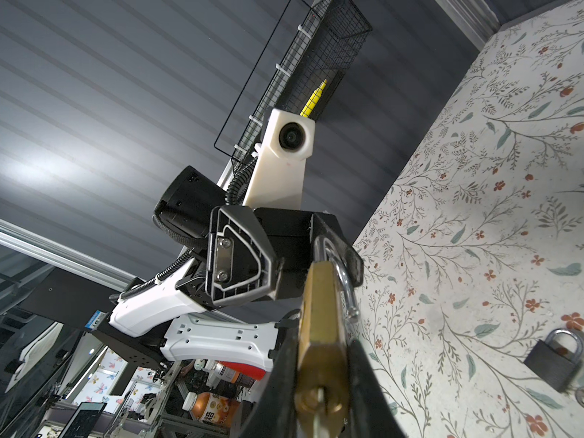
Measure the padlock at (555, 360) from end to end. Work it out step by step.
Real span ≈ 5.0 cm
Opposite edges: (541, 378), (576, 334)
Span in the image = √((576 - 541)² + (378 - 334)²) = 56 px
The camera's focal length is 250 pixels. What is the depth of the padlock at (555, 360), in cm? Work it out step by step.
Distance from the camera = focal length × real span / span in the image = 250 × 5.0 / 56 = 22.3 cm
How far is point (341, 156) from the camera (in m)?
0.672
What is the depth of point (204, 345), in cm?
41.9
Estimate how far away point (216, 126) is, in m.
0.594
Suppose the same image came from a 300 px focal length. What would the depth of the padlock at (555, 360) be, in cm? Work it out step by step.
Distance from the camera = focal length × real span / span in the image = 300 × 5.0 / 56 = 26.8 cm
